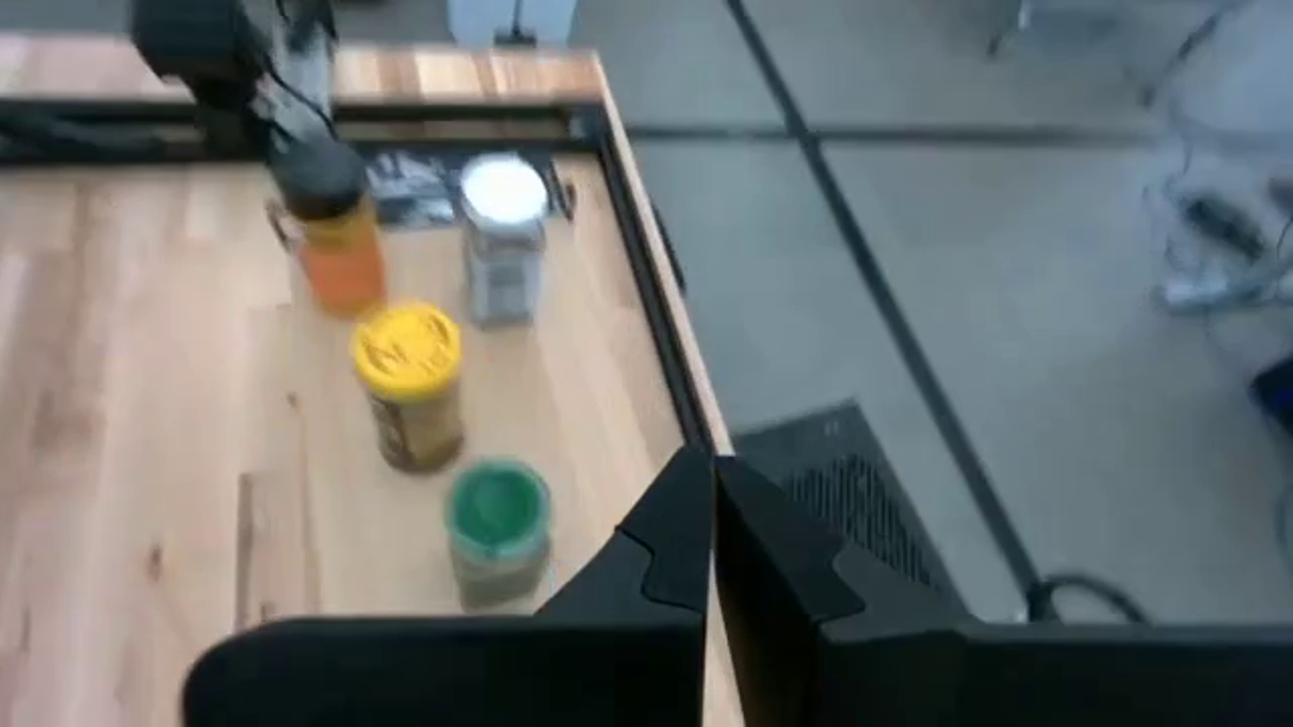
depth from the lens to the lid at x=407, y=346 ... 30.1 centimeters
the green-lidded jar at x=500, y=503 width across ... 4.0 centimeters
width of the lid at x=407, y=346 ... 4.6 centimeters
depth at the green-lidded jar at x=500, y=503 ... 27.6 centimeters
